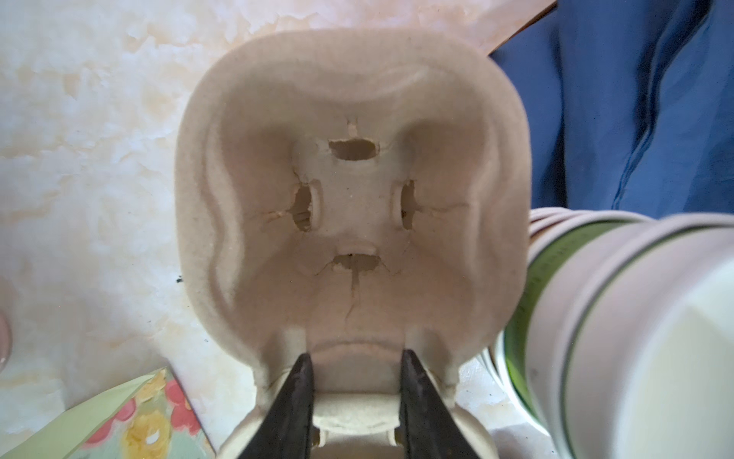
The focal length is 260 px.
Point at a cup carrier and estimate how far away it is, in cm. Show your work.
Location: (349, 100)
Endpoints: (328, 29), (389, 429)
Span in pixels = √((389 − 328)² + (429 − 29)²) = 405 px
Real span ≈ 12.5 cm
Distance from the camera = focal length × real span / span in pixels = 260 × 12.5 / 405 = 8.0 cm
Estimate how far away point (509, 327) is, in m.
0.094
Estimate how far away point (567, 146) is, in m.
0.184
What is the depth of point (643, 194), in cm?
18.9
